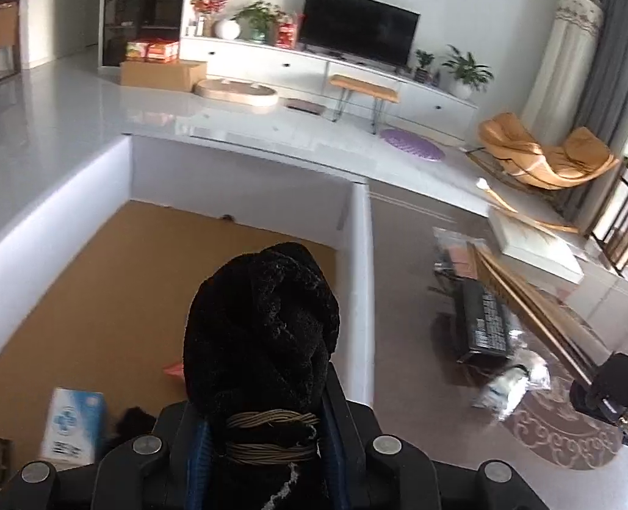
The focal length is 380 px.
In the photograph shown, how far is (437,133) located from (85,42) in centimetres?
394.7

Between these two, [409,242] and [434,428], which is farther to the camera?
[409,242]

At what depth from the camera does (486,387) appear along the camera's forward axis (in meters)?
0.35

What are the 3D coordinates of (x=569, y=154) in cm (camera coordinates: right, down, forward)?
(167.9, -66.3, 195.8)

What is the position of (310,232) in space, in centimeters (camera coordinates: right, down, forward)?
(-0.4, -3.0, 48.9)

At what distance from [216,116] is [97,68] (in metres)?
1.74

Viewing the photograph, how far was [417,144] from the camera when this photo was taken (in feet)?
8.16

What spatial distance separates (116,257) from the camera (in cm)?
38.5

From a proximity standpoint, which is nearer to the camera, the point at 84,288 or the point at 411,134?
the point at 84,288

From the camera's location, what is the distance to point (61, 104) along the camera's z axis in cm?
209.8

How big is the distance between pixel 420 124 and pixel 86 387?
2.83 m

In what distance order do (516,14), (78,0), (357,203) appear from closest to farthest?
(357,203), (516,14), (78,0)

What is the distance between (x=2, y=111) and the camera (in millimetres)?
1943

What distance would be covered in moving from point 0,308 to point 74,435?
14.1cm

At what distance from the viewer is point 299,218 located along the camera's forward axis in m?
0.48

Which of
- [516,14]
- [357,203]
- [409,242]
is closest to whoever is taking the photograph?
[357,203]

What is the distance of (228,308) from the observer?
0.301 feet

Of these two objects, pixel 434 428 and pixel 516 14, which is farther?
pixel 516 14

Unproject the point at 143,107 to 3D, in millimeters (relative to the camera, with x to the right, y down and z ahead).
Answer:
(-1101, -1004, 2167)

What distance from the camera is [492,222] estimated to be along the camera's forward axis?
69.8 cm

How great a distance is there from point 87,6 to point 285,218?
4550mm

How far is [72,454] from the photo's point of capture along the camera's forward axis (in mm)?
194

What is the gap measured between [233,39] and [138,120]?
109.9 centimetres
